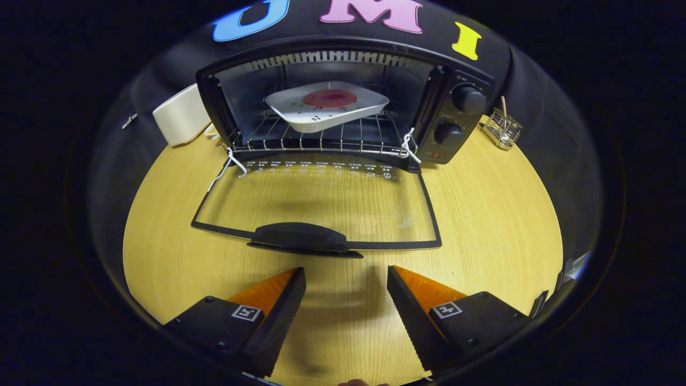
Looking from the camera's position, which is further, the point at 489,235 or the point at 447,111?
the point at 489,235

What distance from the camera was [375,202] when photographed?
0.712 feet

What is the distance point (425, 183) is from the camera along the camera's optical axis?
24.2cm

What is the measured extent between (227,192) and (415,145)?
27.0 cm

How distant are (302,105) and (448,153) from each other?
21.8cm

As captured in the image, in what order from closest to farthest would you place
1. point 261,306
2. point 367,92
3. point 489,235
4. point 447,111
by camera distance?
point 261,306 → point 447,111 → point 489,235 → point 367,92

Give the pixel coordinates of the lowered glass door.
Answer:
(321, 201)

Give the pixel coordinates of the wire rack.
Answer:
(321, 139)

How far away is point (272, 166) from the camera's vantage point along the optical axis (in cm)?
24.4

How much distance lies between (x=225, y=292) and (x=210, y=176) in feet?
0.70

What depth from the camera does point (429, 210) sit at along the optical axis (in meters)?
0.21

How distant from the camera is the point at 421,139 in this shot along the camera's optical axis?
0.641ft

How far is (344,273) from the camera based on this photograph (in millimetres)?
165

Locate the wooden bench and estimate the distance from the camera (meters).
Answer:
(493, 214), 0.215 meters

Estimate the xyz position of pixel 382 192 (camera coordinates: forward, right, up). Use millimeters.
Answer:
(227, 47, 12)

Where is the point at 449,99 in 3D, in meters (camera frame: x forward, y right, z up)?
(0.136, 0.111, 0.125)

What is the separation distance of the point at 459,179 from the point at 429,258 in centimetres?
17.0

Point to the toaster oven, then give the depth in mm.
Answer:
(343,102), 211 mm

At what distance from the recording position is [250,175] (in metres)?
0.23

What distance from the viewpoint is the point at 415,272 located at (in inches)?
6.57

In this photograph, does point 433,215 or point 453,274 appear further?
point 433,215
